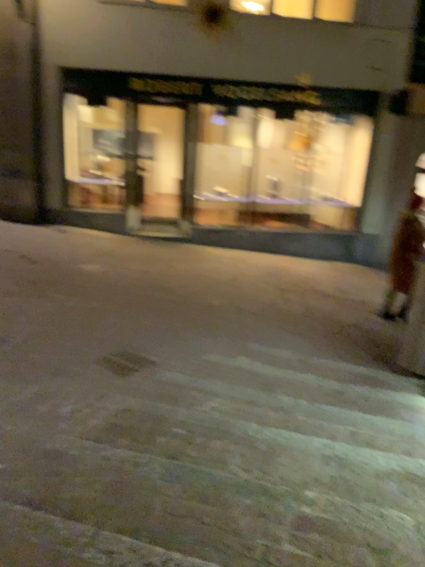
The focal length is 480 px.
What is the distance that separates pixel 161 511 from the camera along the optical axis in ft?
6.72

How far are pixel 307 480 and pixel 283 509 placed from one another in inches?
11.9

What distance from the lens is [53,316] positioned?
454 cm

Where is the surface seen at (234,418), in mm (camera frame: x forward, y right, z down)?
(3059, 148, 908)

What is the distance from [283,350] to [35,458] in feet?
9.60

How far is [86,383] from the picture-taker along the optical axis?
337 centimetres

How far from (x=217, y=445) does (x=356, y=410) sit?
4.31 ft

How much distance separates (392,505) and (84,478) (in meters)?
1.45

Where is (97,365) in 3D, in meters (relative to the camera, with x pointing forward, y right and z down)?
(3.71, -0.89, 0.69)

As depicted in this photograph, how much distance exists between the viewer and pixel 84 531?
1857mm

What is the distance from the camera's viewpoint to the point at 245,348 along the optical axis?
185 inches

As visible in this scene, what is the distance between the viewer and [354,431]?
3.06 metres

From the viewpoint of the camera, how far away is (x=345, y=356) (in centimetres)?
492

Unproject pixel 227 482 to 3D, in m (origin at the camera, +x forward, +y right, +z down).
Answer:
(2.30, 0.08, 0.99)

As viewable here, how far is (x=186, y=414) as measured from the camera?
3.06 m

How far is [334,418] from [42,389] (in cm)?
198

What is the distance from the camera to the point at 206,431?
2.83 metres
